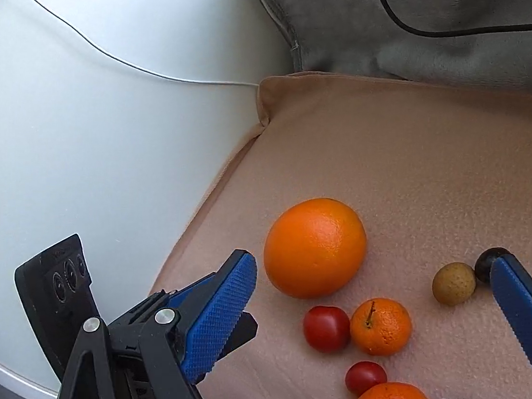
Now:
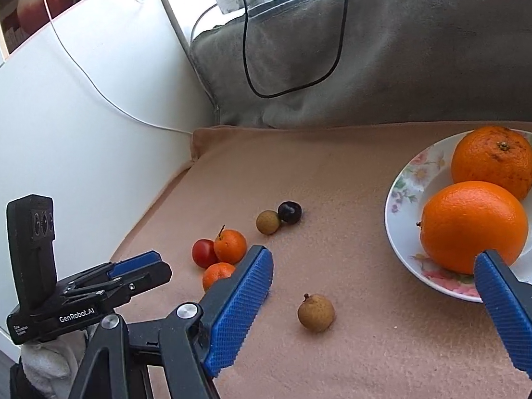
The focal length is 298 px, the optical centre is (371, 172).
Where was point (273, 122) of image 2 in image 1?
[404, 71]
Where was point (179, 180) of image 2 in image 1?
[244, 153]
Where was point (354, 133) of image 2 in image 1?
out of view
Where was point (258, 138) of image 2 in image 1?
[374, 94]
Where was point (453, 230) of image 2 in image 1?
out of view
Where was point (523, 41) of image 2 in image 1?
out of view
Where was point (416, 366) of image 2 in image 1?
out of view
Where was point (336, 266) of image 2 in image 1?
out of view
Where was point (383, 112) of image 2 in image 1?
out of view
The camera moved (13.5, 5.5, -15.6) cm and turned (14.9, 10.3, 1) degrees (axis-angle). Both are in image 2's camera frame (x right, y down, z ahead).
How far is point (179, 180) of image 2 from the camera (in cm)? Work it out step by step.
In image 1: (244, 153)
Lens distortion: too large to triangulate
Depth by eye ≈ 46.1 cm
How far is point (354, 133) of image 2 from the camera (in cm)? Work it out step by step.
In image 1: out of view, so can't triangulate
Depth by eye ≈ 38.8 cm
